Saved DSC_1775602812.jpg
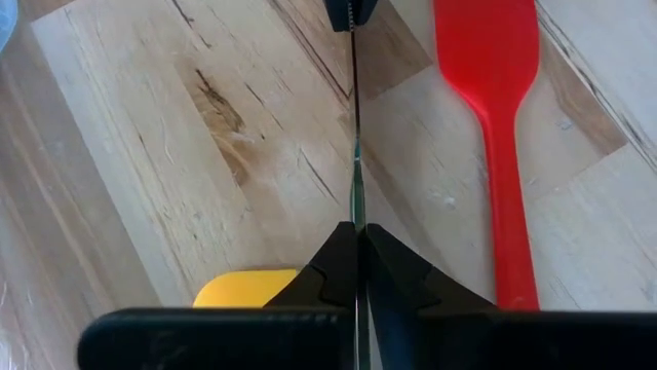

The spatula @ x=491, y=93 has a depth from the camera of five inches.
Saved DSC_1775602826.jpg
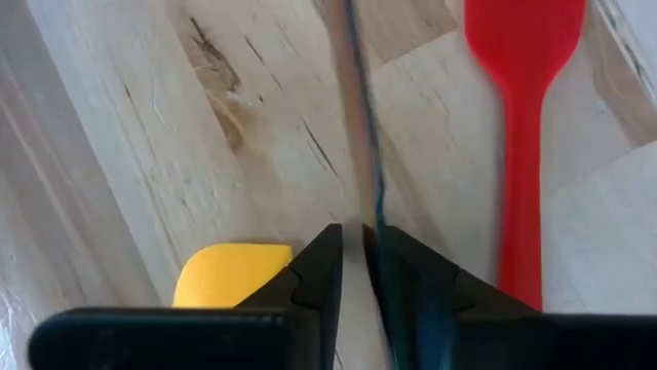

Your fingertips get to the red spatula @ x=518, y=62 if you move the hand two inches to the right, two inches up and zero inches forward.
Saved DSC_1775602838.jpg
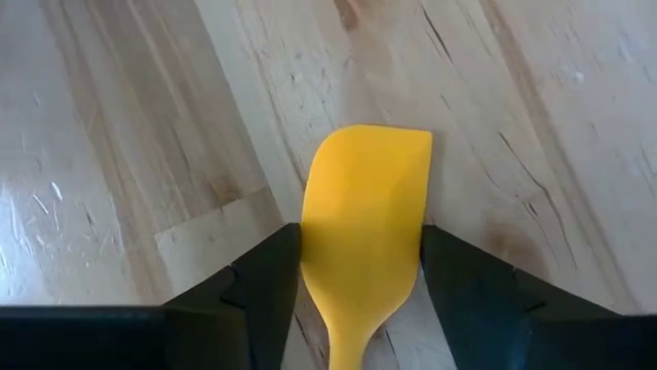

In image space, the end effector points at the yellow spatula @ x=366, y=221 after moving up.
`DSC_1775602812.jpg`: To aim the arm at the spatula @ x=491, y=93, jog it two inches to the right and two inches up.
